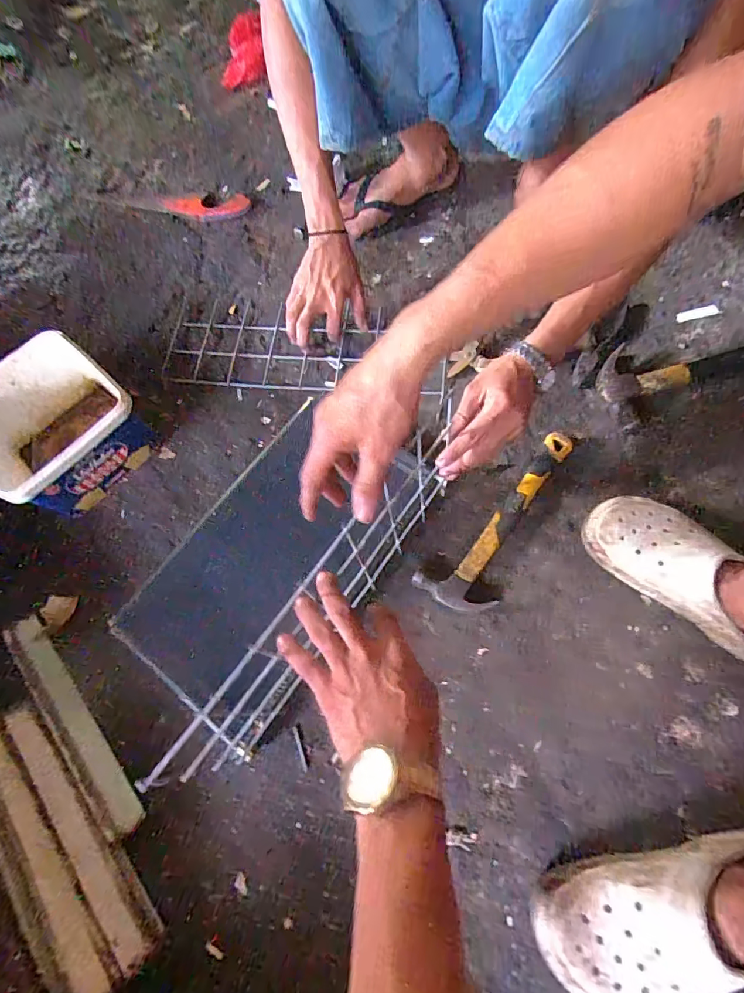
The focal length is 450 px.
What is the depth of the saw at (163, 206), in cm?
81.8
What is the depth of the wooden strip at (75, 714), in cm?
52.6
